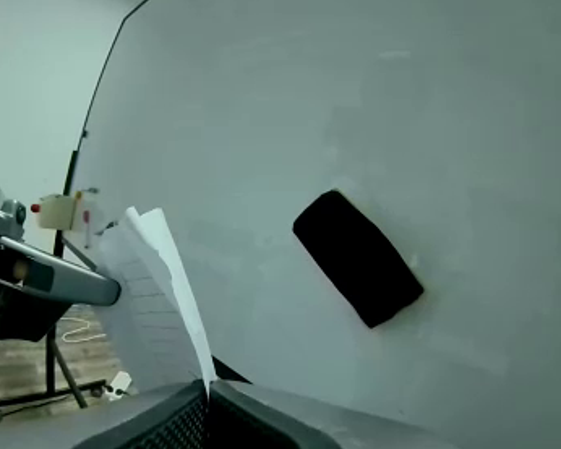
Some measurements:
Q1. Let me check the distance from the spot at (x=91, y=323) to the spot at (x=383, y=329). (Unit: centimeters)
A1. Measured point to point, the spot at (x=91, y=323) and the spot at (x=383, y=329) are 209.1 cm apart.

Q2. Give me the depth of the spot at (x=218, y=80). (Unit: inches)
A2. Measured from the camera, the spot at (x=218, y=80) is 14.2 in away.

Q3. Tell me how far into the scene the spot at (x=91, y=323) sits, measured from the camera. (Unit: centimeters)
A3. Looking through the camera, the spot at (x=91, y=323) is about 143.8 cm away.

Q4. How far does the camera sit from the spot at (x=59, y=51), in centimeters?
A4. The estimated depth of the spot at (x=59, y=51) from the camera is 78.9 cm.

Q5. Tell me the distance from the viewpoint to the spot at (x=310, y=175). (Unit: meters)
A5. Along the camera's viewing axis, the spot at (x=310, y=175) is 0.260 m out.

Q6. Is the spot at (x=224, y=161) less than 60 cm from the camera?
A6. yes

